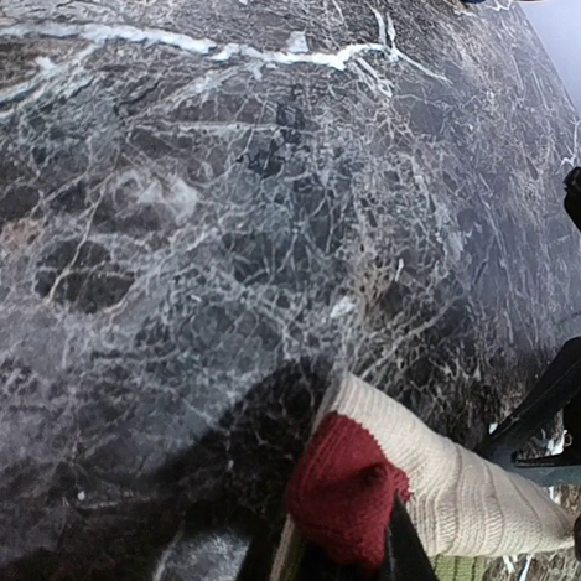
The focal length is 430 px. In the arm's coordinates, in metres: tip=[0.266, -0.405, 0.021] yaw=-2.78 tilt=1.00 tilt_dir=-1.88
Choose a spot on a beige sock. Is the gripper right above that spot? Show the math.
Beige sock: pixel (470, 507)
Where the gripper would land: (333, 504)
Gap right in the picture ~ 0.024 m
Gap up in the picture ~ -0.003 m
Picture right, in the arm's axes = (cos(yaw), sin(yaw)) = (cos(-2.78), sin(-2.78)) = (-0.935, -0.354)
Picture up, in the arm's axes = (-sin(yaw), cos(yaw)) = (0.354, -0.935)
Move = gap right * picture right + gap up * picture up = 0.024 * (-0.935, -0.354) + (-0.003) * (0.354, -0.935) = (-0.024, -0.006) m
Goal = tip + move = (0.266, -0.405) + (-0.024, -0.006) = (0.242, -0.411) m
Distance to move = sqrt((-0.024)**2 + (-0.006)**2) = 0.025 m
Lined up (within 0.02 m)? 0.025 >= 0.02, so no
